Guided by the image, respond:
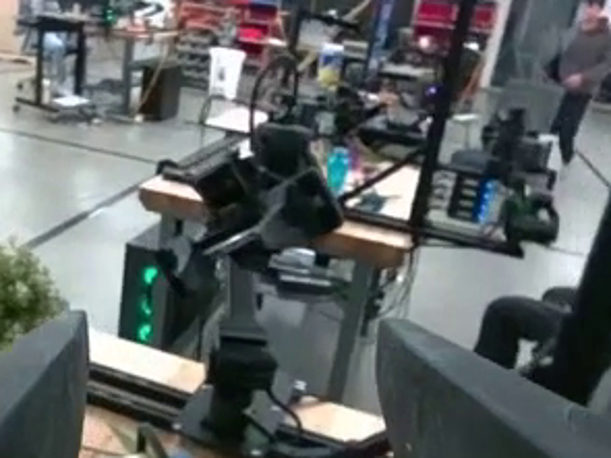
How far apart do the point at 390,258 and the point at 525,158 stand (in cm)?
43.5

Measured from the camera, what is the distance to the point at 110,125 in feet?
19.325

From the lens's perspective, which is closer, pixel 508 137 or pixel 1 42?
pixel 508 137

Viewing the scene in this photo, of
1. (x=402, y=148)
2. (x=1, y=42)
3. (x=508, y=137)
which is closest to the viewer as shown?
(x=508, y=137)

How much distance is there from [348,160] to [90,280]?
5.006ft

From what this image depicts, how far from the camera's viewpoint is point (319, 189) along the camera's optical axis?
64.0cm

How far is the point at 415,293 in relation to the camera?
3741 millimetres

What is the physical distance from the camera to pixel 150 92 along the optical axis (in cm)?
577.2

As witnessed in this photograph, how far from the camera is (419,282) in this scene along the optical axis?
152.47 inches

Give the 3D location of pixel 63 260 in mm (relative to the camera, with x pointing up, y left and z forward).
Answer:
(-160, 1247, 3298)

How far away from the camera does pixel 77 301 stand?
2946 millimetres

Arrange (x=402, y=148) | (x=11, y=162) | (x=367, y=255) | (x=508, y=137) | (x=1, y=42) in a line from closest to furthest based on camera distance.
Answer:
1. (x=367, y=255)
2. (x=508, y=137)
3. (x=402, y=148)
4. (x=11, y=162)
5. (x=1, y=42)

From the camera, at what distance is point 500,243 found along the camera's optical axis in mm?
1873

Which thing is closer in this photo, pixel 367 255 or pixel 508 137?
pixel 367 255

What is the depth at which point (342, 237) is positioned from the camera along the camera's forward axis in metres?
1.821

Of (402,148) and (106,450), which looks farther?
(402,148)

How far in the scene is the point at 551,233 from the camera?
160.5cm

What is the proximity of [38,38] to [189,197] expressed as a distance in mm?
4259

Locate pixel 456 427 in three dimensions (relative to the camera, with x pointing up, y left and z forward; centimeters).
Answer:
(-2.4, -1.8, 8.6)

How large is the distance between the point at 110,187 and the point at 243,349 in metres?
3.883

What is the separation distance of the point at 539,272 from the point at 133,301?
2741 millimetres

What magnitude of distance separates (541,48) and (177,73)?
9.404 feet

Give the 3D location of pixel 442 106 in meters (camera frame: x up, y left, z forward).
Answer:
(0.325, -0.351, 1.881)
